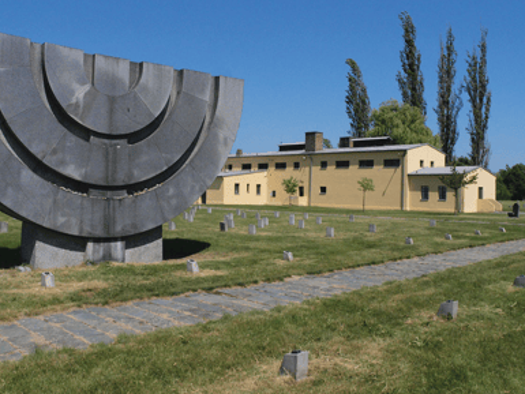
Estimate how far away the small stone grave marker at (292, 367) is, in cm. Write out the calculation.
Edge pixels: (296, 350), (296, 380)
True span across the view ~ 28.0 cm
Span in pixels = 380 - 350 = 30 px
Focal length ~ 490 px
Distance from the camera = focal length * true span / span in pixels = 490 * 28.0 / 30 = 457.3 cm
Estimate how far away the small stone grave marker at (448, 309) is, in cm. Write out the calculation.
Edge pixels: (438, 309), (458, 309)
True span across the view ~ 27.5 cm
Span in pixels = 458 - 438 = 20 px
Distance from the camera = focal length * true span / span in pixels = 490 * 27.5 / 20 = 673.8 cm
